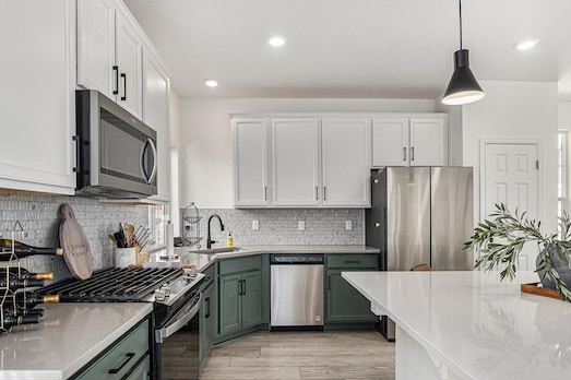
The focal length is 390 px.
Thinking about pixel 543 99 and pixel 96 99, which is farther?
pixel 543 99

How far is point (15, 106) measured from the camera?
1269 millimetres

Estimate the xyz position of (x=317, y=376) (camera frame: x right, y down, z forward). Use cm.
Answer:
(24, 142, 290)

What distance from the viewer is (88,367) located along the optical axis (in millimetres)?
1072

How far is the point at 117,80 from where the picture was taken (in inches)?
81.8

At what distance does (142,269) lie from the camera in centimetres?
250

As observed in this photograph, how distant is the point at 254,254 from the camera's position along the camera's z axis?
3.97m

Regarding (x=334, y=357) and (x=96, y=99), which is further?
(x=334, y=357)

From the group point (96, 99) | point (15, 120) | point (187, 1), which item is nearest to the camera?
point (15, 120)

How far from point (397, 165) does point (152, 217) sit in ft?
8.94

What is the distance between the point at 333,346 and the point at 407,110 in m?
2.86

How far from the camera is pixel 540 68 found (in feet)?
12.6

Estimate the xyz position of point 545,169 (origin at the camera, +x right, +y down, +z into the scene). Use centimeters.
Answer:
(281, -21, 427)

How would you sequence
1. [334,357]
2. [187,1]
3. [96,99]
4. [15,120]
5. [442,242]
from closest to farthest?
1. [15,120]
2. [96,99]
3. [187,1]
4. [334,357]
5. [442,242]

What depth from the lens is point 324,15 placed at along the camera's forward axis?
2732 mm

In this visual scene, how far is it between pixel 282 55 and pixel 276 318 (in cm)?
259

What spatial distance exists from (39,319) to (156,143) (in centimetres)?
159

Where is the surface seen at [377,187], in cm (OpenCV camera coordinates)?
(98, -2, 416)

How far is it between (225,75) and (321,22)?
1394 millimetres

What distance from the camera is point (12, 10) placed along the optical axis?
1274 millimetres

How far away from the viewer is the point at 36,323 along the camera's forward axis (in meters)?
1.27

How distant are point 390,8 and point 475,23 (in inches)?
28.1
